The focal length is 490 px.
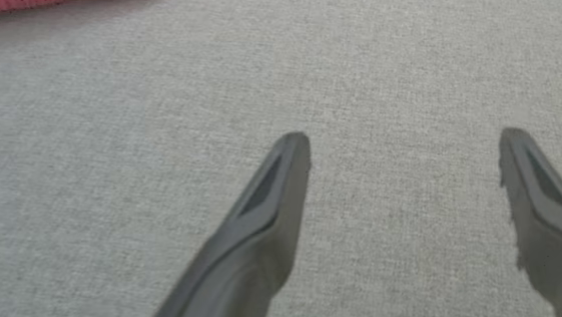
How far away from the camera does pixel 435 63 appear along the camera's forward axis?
10.00 inches

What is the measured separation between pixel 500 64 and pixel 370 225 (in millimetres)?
127

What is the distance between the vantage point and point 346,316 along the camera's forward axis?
0.179m

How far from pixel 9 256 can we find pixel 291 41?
6.16 inches

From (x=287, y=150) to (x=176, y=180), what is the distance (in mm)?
127

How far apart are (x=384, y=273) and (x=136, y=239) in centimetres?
9.4

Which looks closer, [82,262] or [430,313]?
[430,313]

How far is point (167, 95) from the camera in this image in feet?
0.823

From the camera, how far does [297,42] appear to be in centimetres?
27.2

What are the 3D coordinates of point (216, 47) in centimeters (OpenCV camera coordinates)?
(-3.4, -6.0, 27.3)

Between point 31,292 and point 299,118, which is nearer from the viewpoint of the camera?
point 31,292

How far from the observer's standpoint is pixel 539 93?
0.234 m

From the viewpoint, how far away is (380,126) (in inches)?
8.97

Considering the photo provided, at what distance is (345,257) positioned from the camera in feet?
0.629

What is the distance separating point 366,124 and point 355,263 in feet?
0.226

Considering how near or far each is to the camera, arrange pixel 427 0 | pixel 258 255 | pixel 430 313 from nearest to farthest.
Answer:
pixel 258 255 < pixel 430 313 < pixel 427 0

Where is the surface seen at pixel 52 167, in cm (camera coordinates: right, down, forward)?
(-9.2, 0.2, 22.9)

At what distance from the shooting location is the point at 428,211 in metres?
0.199

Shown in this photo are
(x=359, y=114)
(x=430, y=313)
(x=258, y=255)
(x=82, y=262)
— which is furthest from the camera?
(x=359, y=114)

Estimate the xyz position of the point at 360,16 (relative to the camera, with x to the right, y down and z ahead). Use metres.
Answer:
(0.046, -0.085, 0.288)

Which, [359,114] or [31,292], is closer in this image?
[31,292]

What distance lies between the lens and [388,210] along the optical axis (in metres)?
0.201
